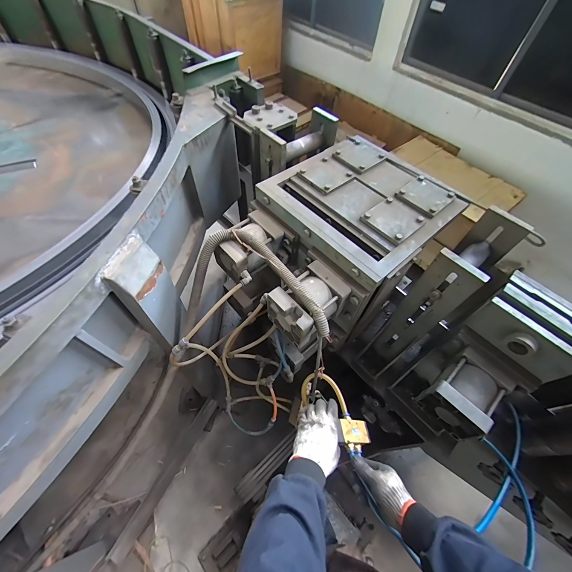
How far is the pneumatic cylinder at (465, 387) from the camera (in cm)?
70.2
